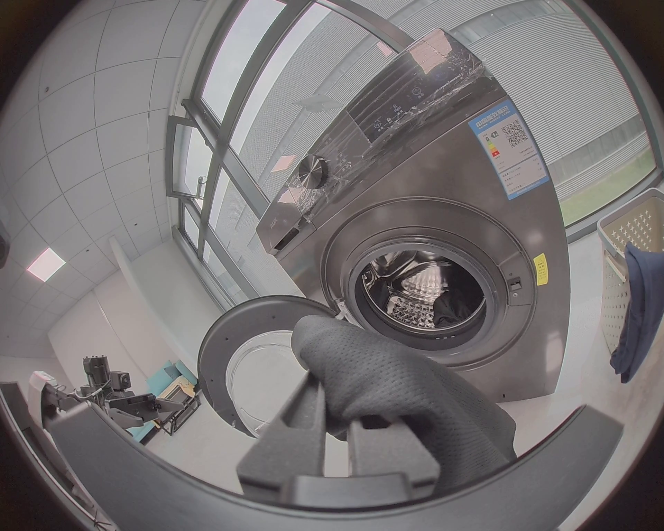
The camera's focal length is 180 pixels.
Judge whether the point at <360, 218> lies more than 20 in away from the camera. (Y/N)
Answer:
N
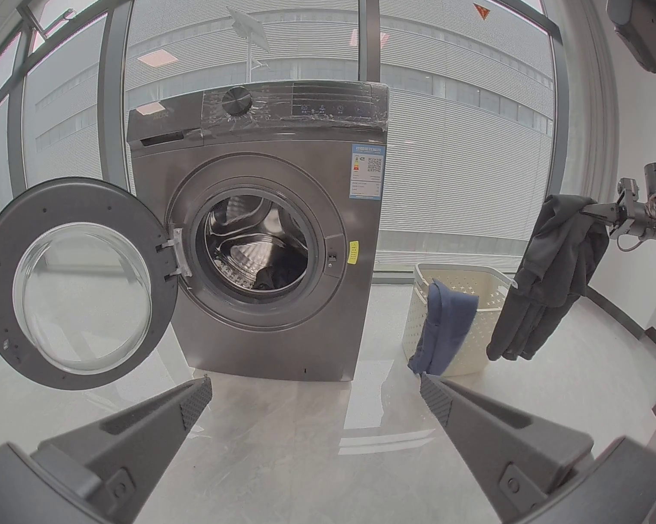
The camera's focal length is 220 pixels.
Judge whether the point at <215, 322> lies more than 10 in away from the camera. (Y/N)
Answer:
Y
